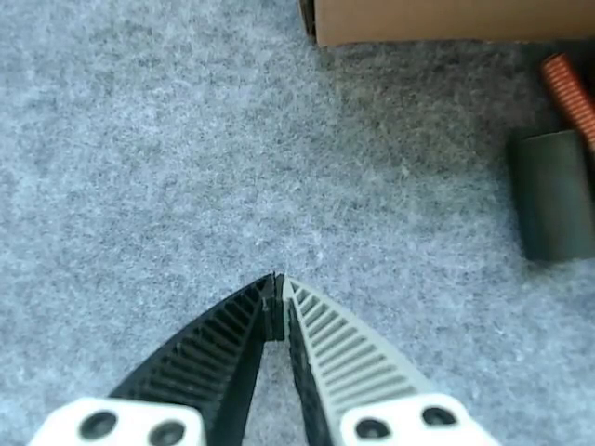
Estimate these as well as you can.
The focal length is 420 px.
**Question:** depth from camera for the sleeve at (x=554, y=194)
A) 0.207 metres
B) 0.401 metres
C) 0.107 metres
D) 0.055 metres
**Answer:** C

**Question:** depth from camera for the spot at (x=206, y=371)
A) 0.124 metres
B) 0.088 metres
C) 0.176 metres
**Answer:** B

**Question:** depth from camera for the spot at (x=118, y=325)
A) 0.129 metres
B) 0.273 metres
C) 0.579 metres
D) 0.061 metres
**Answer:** A

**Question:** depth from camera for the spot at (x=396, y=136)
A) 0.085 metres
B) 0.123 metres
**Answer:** B

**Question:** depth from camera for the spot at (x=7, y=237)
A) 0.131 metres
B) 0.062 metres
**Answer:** A

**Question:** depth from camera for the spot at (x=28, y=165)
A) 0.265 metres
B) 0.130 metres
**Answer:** B

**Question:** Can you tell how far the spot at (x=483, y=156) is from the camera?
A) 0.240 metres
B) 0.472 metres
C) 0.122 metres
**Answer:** C

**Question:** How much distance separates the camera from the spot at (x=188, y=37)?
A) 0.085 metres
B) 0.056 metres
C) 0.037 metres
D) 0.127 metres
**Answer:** D

